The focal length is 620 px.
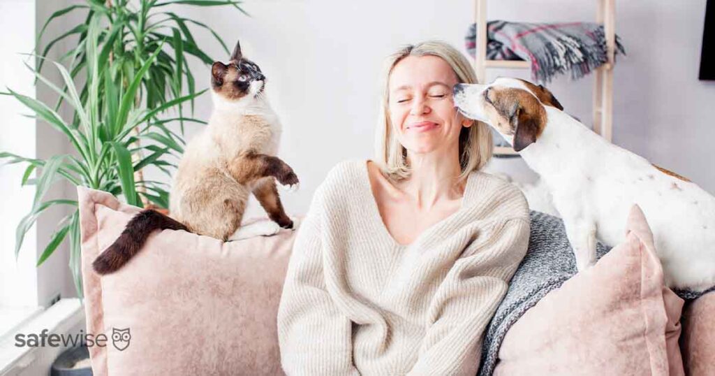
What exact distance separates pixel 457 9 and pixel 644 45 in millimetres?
811

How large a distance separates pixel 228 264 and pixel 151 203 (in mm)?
705

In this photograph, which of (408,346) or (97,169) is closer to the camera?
(408,346)

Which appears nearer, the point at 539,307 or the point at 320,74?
the point at 539,307

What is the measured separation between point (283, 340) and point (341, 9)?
4.81 ft

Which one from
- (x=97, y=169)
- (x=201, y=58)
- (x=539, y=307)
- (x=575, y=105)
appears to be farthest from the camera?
(x=575, y=105)

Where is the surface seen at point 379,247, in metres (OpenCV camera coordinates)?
(0.05, 0.14, 1.43)

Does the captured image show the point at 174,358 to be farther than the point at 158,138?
No

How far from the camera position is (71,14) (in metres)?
2.32

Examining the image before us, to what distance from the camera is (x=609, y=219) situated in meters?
1.25

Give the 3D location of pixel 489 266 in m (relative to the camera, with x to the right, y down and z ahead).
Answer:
(0.29, 0.17, 1.37)

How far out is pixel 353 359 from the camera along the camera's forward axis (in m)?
1.38

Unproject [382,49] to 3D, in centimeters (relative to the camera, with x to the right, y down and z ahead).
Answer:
(10, -55, 247)

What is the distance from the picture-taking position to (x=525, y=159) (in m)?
1.35

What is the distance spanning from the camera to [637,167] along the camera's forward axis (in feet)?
4.12

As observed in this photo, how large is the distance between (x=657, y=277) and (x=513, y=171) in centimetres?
155

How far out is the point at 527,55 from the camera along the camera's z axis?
7.30ft

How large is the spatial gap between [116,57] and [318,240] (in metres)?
1.09

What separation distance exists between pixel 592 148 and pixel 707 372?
0.47 meters

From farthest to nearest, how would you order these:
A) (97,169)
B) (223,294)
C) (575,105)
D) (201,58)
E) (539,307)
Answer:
(575,105) → (201,58) → (97,169) → (223,294) → (539,307)

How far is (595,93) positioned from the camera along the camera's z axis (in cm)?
247

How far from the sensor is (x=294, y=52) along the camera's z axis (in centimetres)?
244

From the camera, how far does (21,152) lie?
205 centimetres
